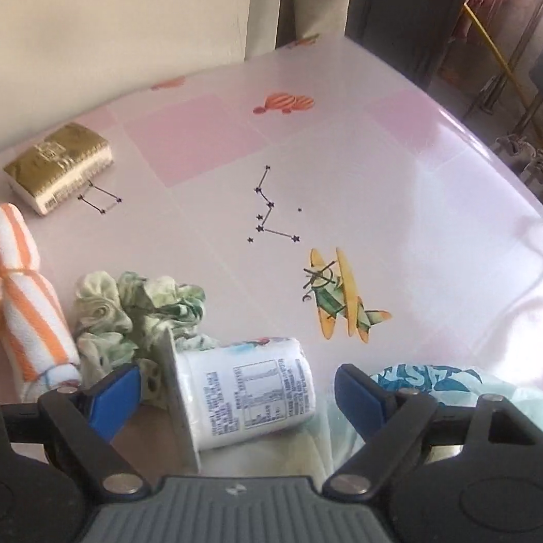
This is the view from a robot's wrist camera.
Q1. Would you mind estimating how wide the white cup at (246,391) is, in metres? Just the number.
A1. 0.042

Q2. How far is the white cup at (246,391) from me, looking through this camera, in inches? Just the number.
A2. 6.3

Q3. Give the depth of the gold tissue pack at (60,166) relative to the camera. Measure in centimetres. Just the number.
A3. 25.8

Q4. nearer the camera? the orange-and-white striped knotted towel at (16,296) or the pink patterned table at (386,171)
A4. orange-and-white striped knotted towel

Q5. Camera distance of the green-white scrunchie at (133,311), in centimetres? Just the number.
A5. 20.1

